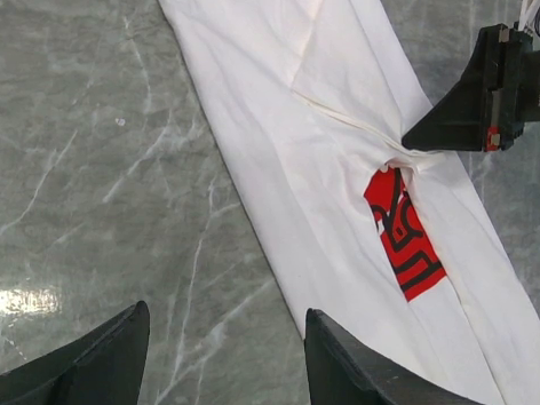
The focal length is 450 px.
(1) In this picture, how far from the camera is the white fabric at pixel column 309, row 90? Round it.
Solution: 16 inches.
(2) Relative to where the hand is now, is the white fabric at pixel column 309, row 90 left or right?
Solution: For the white fabric at pixel column 309, row 90, it's right.
